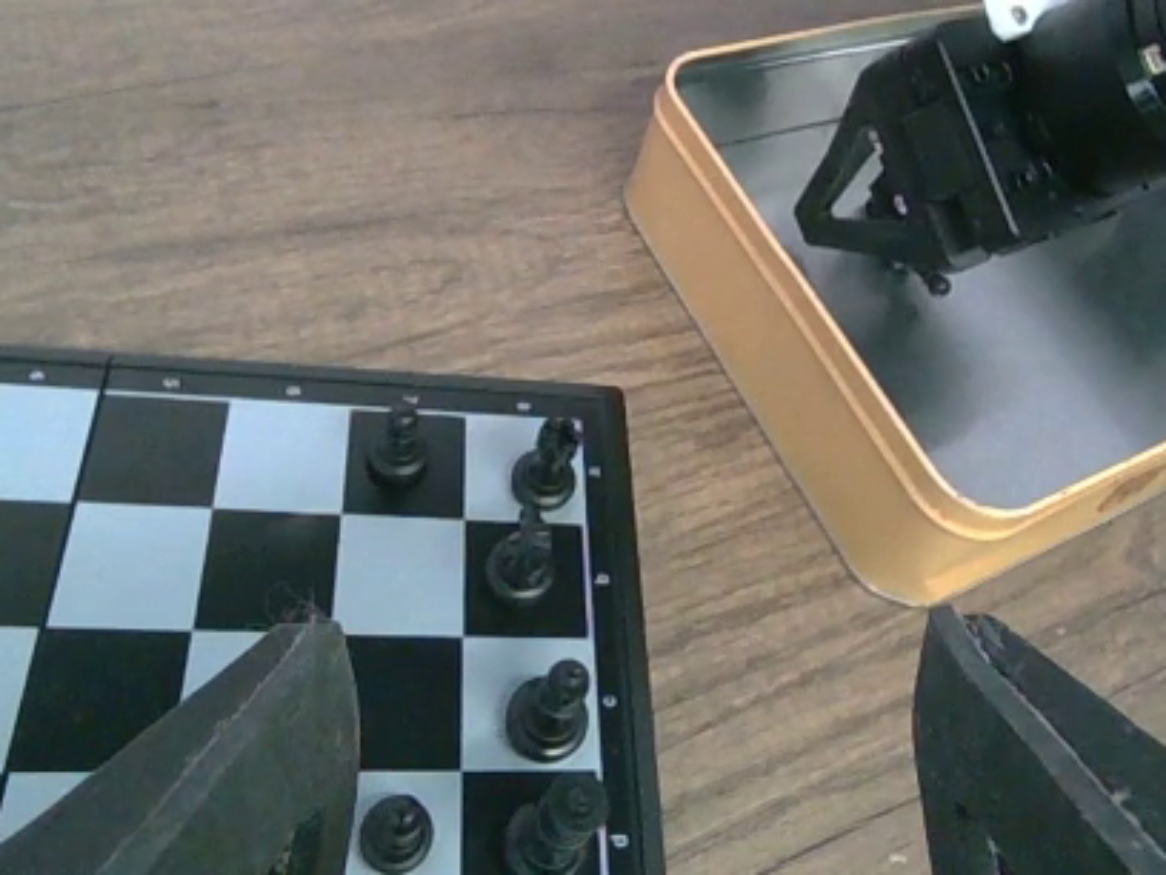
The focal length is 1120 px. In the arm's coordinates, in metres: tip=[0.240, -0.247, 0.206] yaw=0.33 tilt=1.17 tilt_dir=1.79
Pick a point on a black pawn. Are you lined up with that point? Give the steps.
Black pawn: at (395, 833)
Going straight down, the gripper lands: below the image
Offset right in the image ≈ -0.010 m
Offset up in the image ≈ 0.030 m
Image right, in the arm's axes = (cos(yaw), sin(yaw)) = (cos(0.33), sin(0.33)) = (0.946, 0.324)
Image up, in the arm's axes = (-sin(yaw), cos(yaw)) = (-0.324, 0.946)
Move = offset right * image right + offset up * image up = -0.010 * (0.946, 0.324) + 0.030 * (-0.324, 0.946) = (-0.019, 0.025) m
Goal = tip + move = (0.240, -0.247) + (-0.019, 0.025) = (0.221, -0.222) m
Distance to move = sqrt((-0.019)^2 + 0.025^2) = 0.031 m
Lined up (within 0.02 m)? 0.031 >= 0.02, so no
